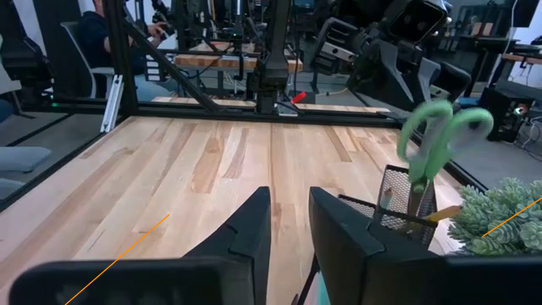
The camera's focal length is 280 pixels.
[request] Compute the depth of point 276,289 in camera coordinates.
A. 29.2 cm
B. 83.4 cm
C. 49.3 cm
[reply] A
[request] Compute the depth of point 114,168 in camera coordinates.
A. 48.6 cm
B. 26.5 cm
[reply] A
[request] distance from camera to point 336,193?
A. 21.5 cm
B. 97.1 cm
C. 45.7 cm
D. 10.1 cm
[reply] C
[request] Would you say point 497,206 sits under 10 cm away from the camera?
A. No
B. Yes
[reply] A
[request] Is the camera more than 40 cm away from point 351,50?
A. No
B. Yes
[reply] A
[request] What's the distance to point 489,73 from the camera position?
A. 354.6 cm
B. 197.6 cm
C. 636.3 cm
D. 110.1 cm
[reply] A
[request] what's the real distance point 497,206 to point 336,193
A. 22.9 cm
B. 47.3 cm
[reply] A
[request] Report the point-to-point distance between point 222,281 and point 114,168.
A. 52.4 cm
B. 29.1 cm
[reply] A
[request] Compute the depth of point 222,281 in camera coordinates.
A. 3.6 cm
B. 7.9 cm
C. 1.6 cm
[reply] A
